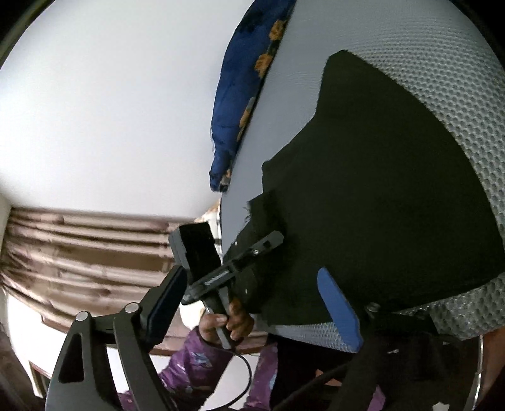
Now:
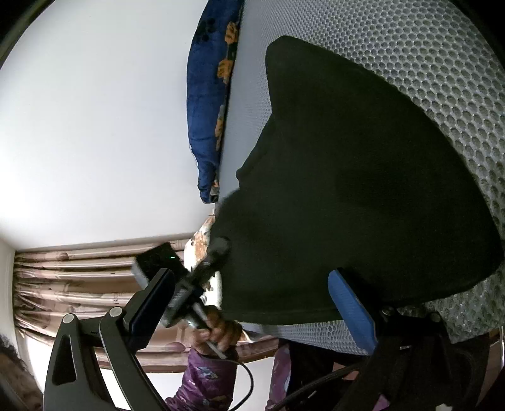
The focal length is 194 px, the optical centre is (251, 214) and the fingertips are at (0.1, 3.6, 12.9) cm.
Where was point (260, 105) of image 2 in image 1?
[295, 104]
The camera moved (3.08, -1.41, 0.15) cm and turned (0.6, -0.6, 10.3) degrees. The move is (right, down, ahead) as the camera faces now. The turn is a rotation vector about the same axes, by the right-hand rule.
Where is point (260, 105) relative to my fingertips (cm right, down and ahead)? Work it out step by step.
Same point in image 1: (295, 104)
Lens distortion: too large to triangulate
Depth by eye ≈ 26.4 cm
Right of the camera ≈ 1.4 cm
Down from the camera ≈ -16.8 cm
Offset = (right, down, depth) - fingertips = (1.4, -16.8, 26.4) - (0.1, 3.6, 12.9) = (1.3, -20.4, 13.5) cm
Between the fingers? no
